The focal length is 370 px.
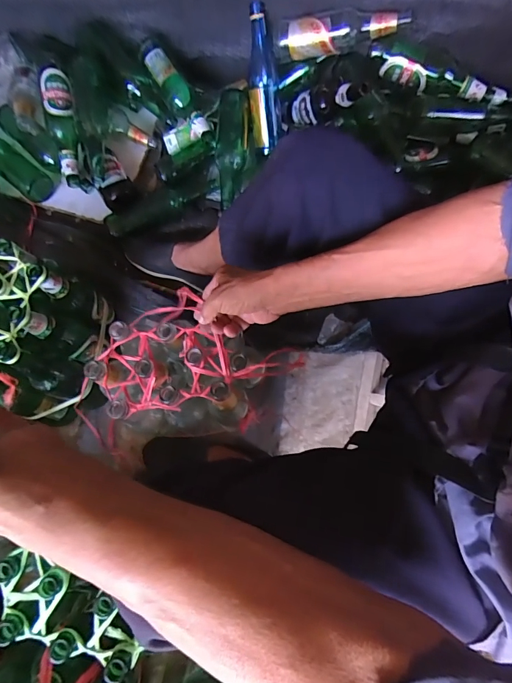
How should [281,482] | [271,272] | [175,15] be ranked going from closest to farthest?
[281,482] < [271,272] < [175,15]

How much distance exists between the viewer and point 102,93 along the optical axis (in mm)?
788

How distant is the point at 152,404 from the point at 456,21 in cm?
88.7

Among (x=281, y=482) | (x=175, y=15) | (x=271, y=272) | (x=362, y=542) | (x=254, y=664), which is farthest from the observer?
(x=175, y=15)

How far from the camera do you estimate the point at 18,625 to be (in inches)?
17.41

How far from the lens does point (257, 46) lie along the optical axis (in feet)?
2.58

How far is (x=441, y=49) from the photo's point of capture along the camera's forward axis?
0.74 metres

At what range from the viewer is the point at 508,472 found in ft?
0.89

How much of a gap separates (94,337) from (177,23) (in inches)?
26.09

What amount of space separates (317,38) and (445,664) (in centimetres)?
92.0

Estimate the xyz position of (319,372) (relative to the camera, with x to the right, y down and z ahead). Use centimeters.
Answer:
(13.0, 6.3, 76.9)

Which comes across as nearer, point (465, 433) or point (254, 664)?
point (254, 664)

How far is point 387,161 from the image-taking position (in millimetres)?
817

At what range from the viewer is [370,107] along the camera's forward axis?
2.513ft

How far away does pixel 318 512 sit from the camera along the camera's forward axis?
0.33 metres

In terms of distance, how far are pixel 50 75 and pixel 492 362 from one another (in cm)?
92.3

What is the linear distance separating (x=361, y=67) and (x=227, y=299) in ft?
2.26

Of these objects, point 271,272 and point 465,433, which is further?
point 271,272

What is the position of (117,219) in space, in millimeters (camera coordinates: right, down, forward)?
(-298, -261, 803)

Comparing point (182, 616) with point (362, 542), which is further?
point (362, 542)

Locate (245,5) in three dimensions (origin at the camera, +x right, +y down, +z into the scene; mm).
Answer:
(-19, -639, 712)

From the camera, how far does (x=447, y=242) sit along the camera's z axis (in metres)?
0.33

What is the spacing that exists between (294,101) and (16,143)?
0.61 metres
